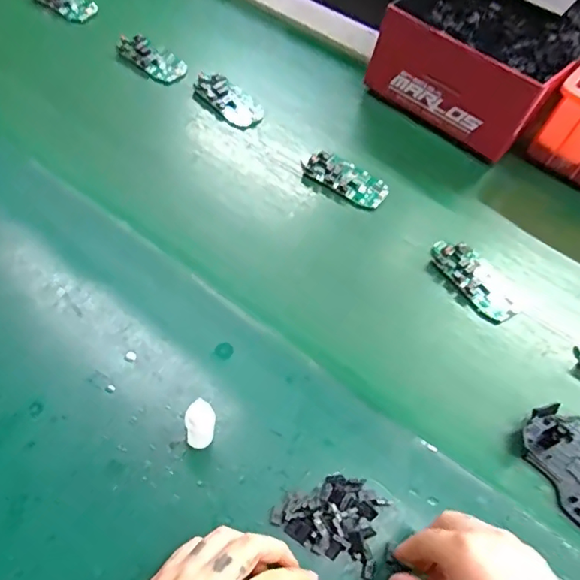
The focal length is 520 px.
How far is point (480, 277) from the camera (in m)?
0.496
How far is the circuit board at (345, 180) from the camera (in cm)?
56.0
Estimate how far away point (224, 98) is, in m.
0.610
